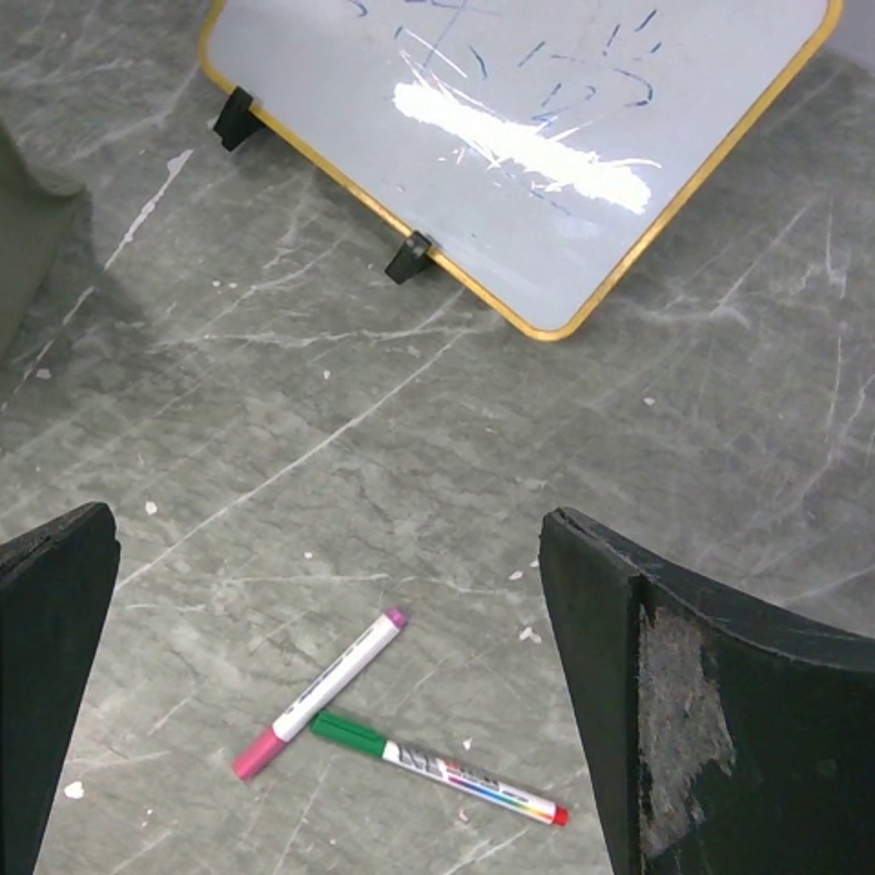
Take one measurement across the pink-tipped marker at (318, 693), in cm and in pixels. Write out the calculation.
True span ~ 12.3 cm
Edge pixels: (237, 775), (401, 611)
Span in the image = sqrt((401 - 237)**2 + (775 - 611)**2) = 232 px
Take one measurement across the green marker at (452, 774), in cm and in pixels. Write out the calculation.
True span ~ 14.1 cm
Edge pixels: (314, 720), (568, 821)
Span in the image = sqrt((568 - 314)**2 + (821 - 720)**2) = 273 px
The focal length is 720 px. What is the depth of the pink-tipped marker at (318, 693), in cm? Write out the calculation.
Distance = focal length * true span / span in the image = 720 * 12.3 / 232 = 38.2 cm
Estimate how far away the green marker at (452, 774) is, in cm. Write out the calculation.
Distance = focal length * true span / span in the image = 720 * 14.1 / 273 = 37.2 cm
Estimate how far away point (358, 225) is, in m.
0.456
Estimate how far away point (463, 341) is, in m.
0.435
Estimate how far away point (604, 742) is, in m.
0.115
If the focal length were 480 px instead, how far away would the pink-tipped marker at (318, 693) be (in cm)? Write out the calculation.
Distance = focal length * true span / span in the image = 480 * 12.3 / 232 = 25.4 cm
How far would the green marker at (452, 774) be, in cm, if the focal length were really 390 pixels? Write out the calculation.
Distance = focal length * true span / span in the image = 390 * 14.1 / 273 = 20.1 cm
